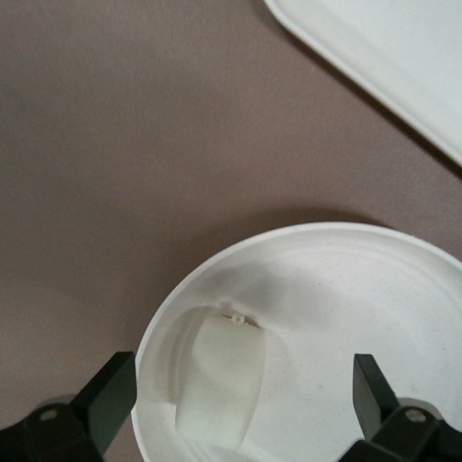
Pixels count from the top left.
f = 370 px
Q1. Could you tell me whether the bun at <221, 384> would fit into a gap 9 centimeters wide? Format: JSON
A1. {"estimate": true}

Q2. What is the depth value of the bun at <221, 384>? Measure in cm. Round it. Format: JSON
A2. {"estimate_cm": 17}

